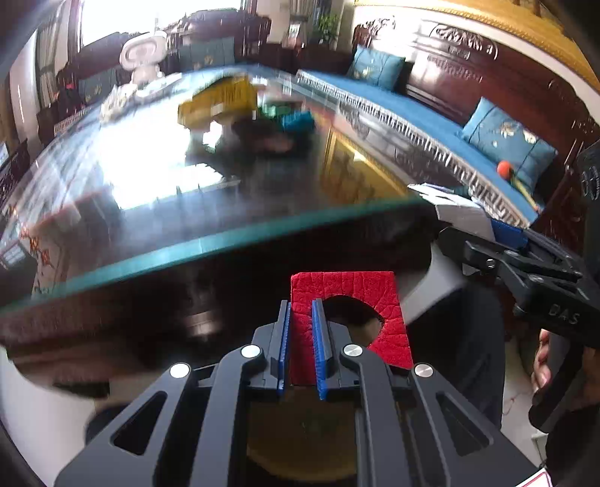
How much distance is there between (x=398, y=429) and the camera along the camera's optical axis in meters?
0.04

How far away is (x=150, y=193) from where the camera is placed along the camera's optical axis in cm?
20.9

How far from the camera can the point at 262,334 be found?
9.4 cm

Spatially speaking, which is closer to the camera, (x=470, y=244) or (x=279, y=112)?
(x=470, y=244)

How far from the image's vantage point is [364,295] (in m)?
0.13

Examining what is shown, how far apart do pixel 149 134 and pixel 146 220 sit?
0.836 ft

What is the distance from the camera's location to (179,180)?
0.742 ft

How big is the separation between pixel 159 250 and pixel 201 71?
50.11 inches

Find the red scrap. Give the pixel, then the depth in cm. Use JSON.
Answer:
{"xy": [349, 296], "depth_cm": 12.6}

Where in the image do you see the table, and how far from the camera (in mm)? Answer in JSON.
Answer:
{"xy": [225, 240], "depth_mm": 177}

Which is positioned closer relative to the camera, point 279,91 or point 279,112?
point 279,112

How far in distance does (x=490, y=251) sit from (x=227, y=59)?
2329 mm

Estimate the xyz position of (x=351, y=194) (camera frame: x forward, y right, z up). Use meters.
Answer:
(0.238, 0.054, 0.060)

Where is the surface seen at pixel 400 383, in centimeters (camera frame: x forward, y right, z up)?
(6.5, 3.4, -4.6)

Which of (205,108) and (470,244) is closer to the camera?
(470,244)

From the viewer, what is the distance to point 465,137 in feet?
2.67

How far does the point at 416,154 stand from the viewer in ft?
1.14

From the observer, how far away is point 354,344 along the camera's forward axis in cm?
8.1

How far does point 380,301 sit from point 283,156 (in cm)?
22.2
